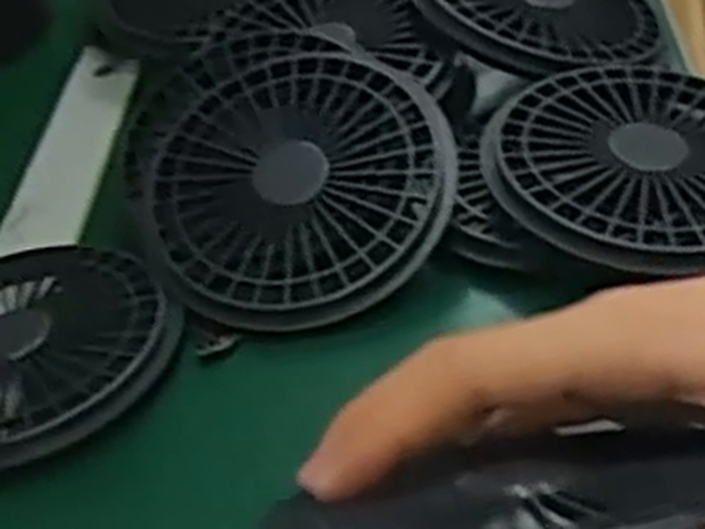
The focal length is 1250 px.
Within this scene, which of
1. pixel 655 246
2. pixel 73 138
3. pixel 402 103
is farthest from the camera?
pixel 73 138

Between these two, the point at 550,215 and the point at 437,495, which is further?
the point at 550,215

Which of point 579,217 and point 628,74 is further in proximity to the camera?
point 628,74

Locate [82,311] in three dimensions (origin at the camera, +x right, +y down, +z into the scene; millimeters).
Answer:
(-110, 19, 506)

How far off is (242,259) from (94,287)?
63 millimetres

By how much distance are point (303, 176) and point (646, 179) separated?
139 millimetres

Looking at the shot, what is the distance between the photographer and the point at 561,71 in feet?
1.840

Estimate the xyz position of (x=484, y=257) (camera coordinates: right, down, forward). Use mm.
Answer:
(54, -3, 507)

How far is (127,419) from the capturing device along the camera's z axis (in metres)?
0.471

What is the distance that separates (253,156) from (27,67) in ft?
1.039

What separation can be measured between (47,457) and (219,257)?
113 mm

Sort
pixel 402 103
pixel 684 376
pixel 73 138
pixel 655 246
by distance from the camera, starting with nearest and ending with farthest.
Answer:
pixel 684 376 < pixel 655 246 < pixel 402 103 < pixel 73 138

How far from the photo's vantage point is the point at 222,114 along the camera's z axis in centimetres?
54.5

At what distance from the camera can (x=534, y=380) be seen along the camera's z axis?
0.290m

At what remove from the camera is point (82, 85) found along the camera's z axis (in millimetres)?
724

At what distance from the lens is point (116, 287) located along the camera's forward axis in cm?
52.0

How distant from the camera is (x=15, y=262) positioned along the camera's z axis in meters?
0.555

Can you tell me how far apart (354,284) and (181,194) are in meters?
0.089

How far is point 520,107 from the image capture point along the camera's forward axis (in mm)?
535

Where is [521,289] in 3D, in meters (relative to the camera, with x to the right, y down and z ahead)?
(0.068, 0.010, 0.501)

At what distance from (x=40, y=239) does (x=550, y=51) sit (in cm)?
25.5

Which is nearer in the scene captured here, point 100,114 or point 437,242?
point 437,242

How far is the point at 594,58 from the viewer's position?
1.892ft
